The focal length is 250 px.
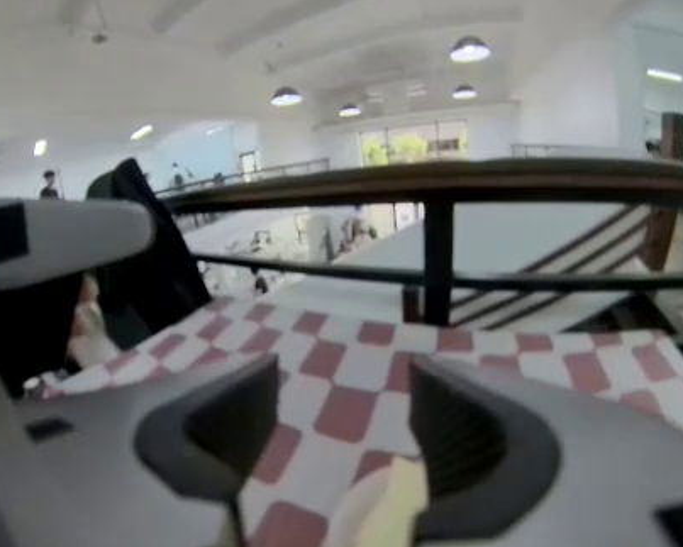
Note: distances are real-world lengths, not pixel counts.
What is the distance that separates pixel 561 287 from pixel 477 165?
30.7 centimetres

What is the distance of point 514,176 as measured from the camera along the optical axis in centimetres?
31.5

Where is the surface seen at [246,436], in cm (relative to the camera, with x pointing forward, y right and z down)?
(9.4, -3.8, 6.7)

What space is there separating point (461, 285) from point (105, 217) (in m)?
0.53

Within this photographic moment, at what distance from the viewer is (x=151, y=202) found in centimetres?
51.2

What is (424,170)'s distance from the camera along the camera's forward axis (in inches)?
14.66

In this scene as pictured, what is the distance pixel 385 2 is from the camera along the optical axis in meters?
2.11

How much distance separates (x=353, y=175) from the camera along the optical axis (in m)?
0.42

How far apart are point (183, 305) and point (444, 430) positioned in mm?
676

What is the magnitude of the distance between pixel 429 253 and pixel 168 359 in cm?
54.4

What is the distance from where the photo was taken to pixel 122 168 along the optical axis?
17.63 inches

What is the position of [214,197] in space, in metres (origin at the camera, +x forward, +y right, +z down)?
(0.604, -0.334, -0.193)

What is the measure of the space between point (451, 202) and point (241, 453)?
0.41 meters

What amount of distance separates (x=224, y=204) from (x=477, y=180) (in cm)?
57.4

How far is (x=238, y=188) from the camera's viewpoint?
21.97 inches

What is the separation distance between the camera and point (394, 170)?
39.4cm

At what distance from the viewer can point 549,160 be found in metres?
0.29

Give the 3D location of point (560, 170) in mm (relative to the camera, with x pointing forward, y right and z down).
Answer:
(282, 318, -139)
